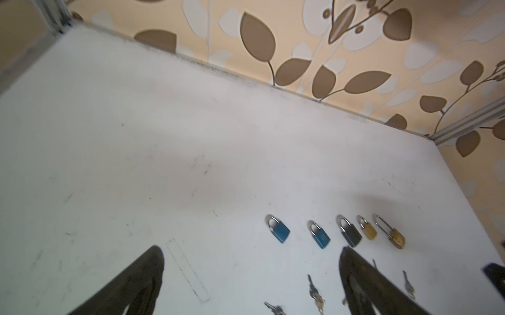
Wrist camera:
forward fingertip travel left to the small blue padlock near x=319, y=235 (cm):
16.1
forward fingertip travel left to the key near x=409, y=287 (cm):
13.1
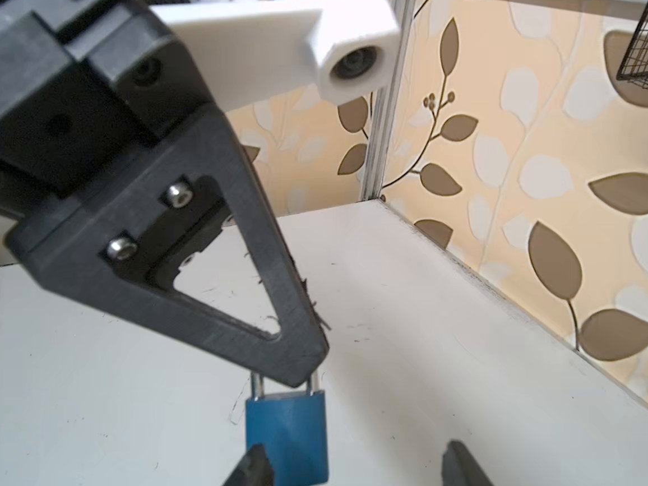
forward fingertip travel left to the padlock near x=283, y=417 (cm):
1.8
